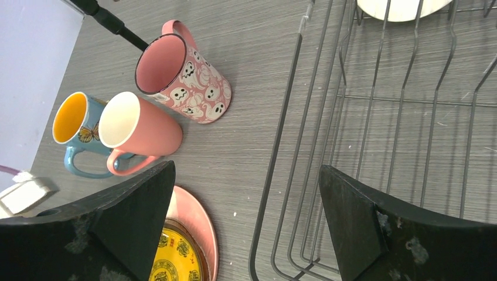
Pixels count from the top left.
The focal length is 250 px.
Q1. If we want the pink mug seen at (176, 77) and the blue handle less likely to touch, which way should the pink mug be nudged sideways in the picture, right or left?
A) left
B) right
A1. B) right

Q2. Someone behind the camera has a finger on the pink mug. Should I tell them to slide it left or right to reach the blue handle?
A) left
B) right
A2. A) left

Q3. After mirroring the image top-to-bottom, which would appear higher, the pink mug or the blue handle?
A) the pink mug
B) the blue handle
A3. B) the blue handle

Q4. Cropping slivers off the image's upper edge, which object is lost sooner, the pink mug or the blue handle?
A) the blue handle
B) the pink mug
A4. B) the pink mug

